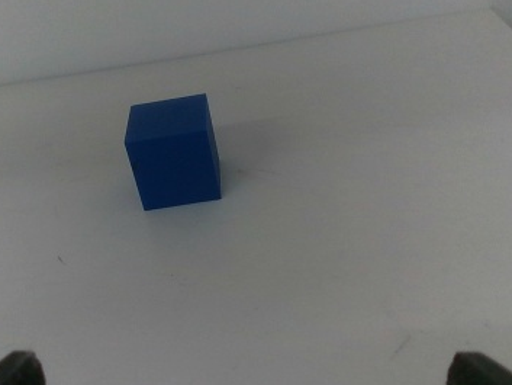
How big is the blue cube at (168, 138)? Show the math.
Real size ≈ 7.0 cm
Opposite edges: (162, 100), (180, 203)
Size in the image = √((180 − 162)² + (203 − 100)²) = 105 px
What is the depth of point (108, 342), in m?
0.331
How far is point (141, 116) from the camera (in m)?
0.420
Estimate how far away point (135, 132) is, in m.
0.403
